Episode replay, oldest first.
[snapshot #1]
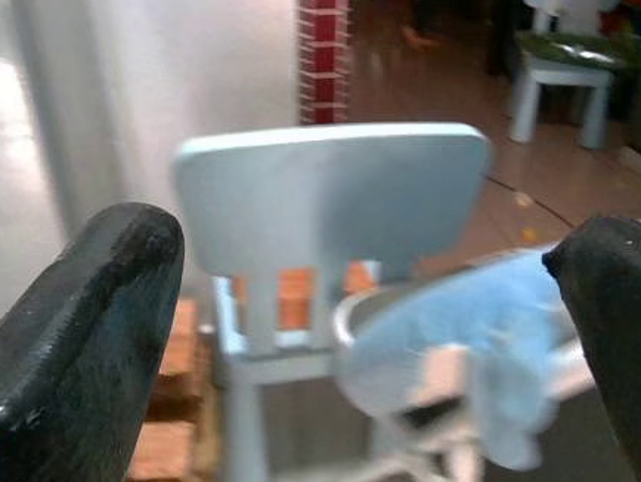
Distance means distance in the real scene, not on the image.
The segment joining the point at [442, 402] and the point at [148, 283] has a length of four hundred twelve millimetres.
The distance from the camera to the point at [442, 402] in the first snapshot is four hundred sixty-two millimetres.
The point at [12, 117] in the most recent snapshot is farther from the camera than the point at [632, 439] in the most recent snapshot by four hundred thirty-five millimetres.
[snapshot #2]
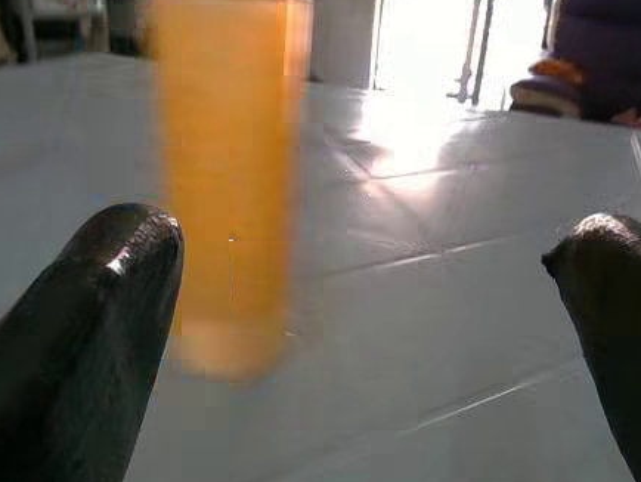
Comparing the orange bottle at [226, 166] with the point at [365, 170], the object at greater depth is the point at [365, 170].
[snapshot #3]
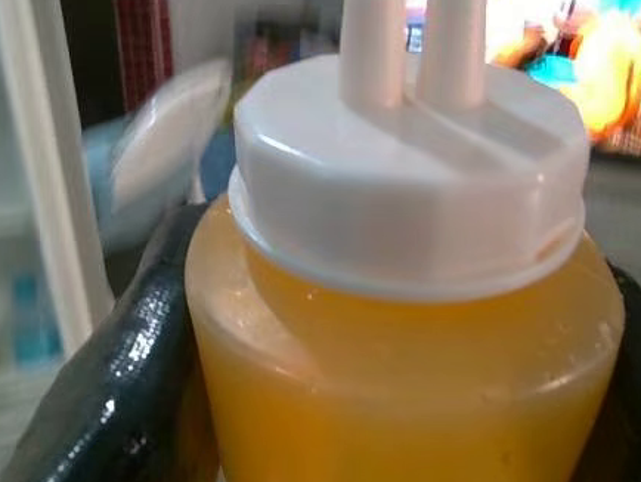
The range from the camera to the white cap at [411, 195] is sixty-seven millimetres.
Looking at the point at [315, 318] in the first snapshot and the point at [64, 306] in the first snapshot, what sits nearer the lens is the point at [64, 306] in the first snapshot.
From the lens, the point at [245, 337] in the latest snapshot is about sixty millimetres away.
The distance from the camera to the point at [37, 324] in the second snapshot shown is sixty-six millimetres.
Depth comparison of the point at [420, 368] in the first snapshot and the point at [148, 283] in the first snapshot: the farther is the point at [420, 368] in the first snapshot.
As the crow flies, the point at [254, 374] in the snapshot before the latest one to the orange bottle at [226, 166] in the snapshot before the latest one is eighty-four millimetres.
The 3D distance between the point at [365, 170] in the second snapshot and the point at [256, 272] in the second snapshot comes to two hundred fifty millimetres.
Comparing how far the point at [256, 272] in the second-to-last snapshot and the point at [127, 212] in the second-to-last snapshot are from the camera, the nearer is the point at [127, 212] in the second-to-last snapshot.
